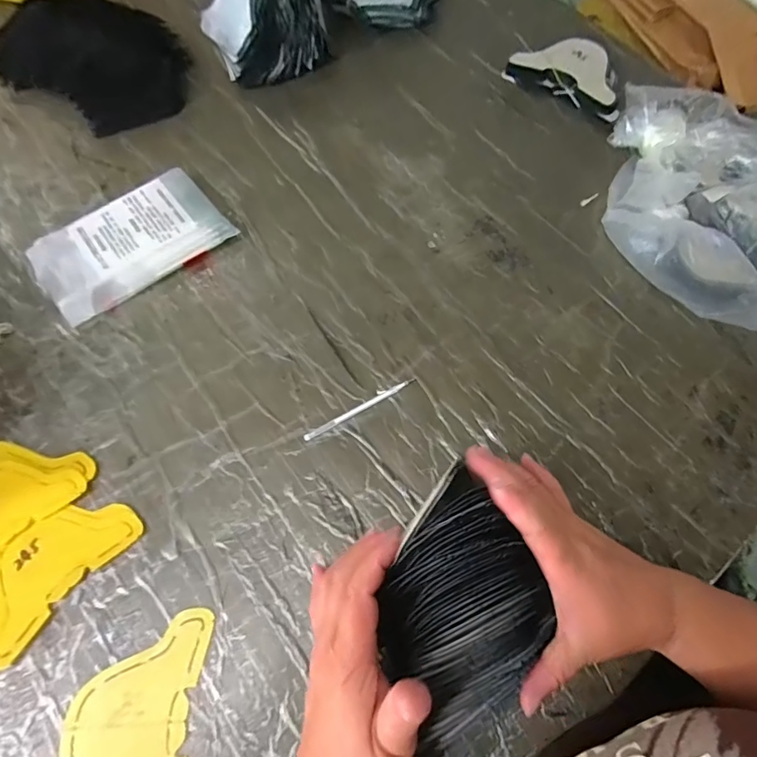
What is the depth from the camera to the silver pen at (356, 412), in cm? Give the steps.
Edge pixels: (303, 440), (414, 379)
Real size across the line of sight ≈ 11.6 cm
Size in pixels = √((414 − 303)² + (440 − 379)²) = 127 px
Focal length ≈ 470 px
Depth = focal length × real size / size in pixels = 470 × 11.6 / 127 = 42.9 cm
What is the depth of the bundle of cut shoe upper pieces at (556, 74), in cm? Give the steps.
Edge pixels: (505, 65), (618, 113)
Real size across the line of sight ≈ 15.2 cm
Size in pixels = √((618 − 505)² + (113 − 65)²) = 123 px
Depth = focal length × real size / size in pixels = 470 × 15.2 / 123 = 58.1 cm
